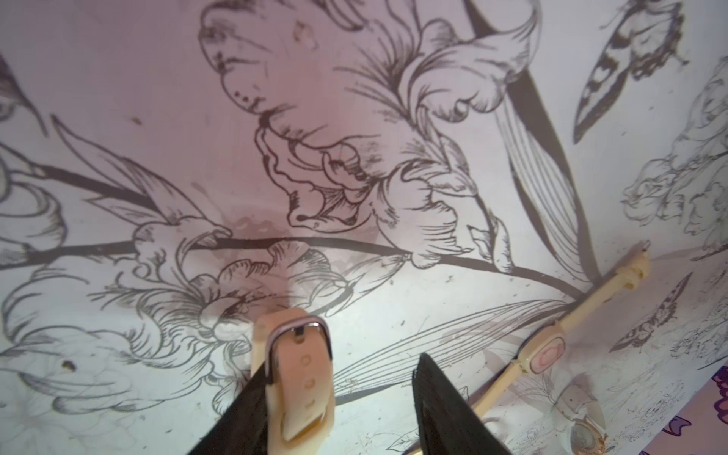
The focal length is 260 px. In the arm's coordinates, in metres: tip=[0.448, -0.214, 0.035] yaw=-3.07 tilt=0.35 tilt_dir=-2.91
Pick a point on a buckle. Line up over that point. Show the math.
Buckle: at (296, 328)
Where the gripper would land: (335, 324)
Offset right in the image ≈ -0.018 m
Offset up in the image ≈ 0.019 m
Image right, in the arm's axes = (cos(yaw), sin(yaw)) = (cos(-3.07), sin(-3.07)) = (-0.997, -0.072)
Image up, in the arm's axes = (-sin(yaw), cos(yaw)) = (0.072, -0.997)
Move = offset right × image right + offset up × image up = -0.018 × (-0.997, -0.072) + 0.019 × (0.072, -0.997) = (0.019, -0.018) m
Goal = tip + move = (0.448, -0.214) + (0.019, -0.018) = (0.467, -0.232) m
Distance to move = √(0.019² + (-0.018)²) = 0.026 m
Lined up already (within 0.02 m)? 0.026 ≥ 0.02, so no
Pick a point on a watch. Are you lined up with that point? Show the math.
Watch: at (300, 374)
Where the gripper would land: (335, 324)
Offset right in the image ≈ -0.019 m
Offset up in the image ≈ 0.010 m (measured in the arm's xy plane; from this camera angle, the point appears below the landing spot)
Image right, in the arm's axes = (cos(yaw), sin(yaw)) = (cos(-3.07), sin(-3.07)) = (-0.997, -0.072)
Image up, in the arm's axes = (-sin(yaw), cos(yaw)) = (0.072, -0.997)
Move = offset right × image right + offset up × image up = -0.019 × (-0.997, -0.072) + 0.010 × (0.072, -0.997) = (0.020, -0.009) m
Goal = tip + move = (0.448, -0.214) + (0.020, -0.009) = (0.468, -0.223) m
Distance to move = √(0.020² + (-0.009)²) = 0.022 m
Lined up (within 0.02 m)? 0.022 ≥ 0.02, so no
